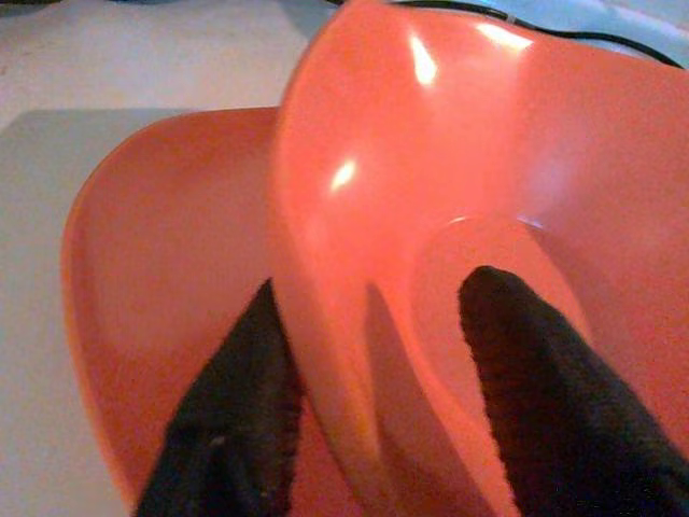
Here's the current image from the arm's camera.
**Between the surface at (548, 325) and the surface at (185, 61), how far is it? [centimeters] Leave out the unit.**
23.0

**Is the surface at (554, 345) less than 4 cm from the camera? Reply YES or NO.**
NO

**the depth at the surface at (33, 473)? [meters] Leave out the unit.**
0.105

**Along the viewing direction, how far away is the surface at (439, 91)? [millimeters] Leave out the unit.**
147

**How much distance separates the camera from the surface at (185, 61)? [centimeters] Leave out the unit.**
23.1

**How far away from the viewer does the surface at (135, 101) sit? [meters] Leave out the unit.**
0.201

